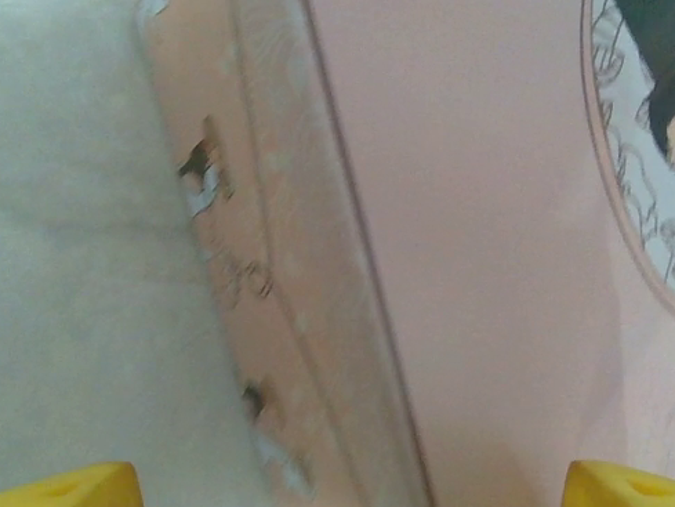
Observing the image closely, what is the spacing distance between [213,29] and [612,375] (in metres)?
0.102

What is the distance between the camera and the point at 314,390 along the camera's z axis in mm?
106

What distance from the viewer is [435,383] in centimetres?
8.3

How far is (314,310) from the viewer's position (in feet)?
0.318

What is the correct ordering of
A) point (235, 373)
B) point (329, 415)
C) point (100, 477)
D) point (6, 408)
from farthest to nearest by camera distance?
point (235, 373) → point (6, 408) → point (329, 415) → point (100, 477)

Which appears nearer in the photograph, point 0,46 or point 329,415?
point 329,415

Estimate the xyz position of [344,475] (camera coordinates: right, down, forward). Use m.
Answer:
(0.001, 0.044, 0.104)

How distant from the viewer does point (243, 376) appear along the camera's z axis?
0.483 ft

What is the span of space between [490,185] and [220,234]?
0.069 meters

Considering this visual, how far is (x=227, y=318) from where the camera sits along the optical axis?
0.146m

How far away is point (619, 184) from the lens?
4.36 inches

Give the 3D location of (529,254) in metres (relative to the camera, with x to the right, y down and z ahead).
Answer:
(0.034, 0.000, 0.095)

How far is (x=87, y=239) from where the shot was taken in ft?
0.458

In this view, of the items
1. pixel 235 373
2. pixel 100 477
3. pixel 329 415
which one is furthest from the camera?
pixel 235 373

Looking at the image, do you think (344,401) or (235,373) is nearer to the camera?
(344,401)

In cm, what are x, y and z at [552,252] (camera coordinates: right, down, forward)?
(4.0, 0.0, 9.9)

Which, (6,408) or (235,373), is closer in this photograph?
(6,408)

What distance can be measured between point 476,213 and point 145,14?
4.06 inches

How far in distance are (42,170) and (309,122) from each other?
0.290ft

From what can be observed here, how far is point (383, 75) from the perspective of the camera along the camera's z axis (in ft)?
0.275

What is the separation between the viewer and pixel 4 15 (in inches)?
5.36

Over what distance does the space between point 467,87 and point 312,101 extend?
0.028m

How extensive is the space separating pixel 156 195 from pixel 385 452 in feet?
0.322
